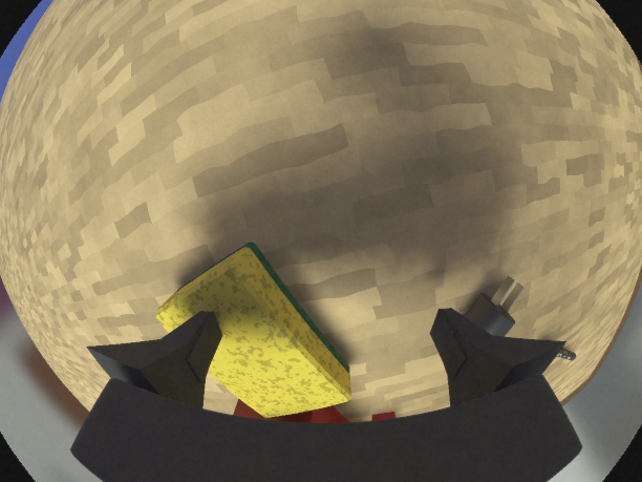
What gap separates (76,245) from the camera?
0.118 metres

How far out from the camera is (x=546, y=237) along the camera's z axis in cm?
10.0

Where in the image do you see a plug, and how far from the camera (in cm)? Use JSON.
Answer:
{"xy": [493, 315], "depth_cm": 9.4}

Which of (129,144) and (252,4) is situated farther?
(129,144)

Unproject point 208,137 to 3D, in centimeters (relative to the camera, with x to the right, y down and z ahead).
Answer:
(-5.3, -5.0, 9.3)

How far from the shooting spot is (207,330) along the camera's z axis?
0.082m

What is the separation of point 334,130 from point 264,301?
0.255ft

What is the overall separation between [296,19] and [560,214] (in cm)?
19.5

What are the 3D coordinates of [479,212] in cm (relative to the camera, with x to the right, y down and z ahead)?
(8.2, -1.5, 9.9)

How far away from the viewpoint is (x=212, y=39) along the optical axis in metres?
0.074

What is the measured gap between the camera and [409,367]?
0.447ft

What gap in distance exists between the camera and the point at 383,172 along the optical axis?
0.096 m

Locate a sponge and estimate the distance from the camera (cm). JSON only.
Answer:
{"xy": [261, 337], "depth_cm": 9.5}

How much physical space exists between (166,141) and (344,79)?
9.3 cm

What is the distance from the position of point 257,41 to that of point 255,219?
0.088m

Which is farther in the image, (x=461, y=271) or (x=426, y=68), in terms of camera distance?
(x=461, y=271)

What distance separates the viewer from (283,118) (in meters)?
0.090

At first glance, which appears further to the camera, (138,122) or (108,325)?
(108,325)

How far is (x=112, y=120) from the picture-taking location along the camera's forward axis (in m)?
0.087
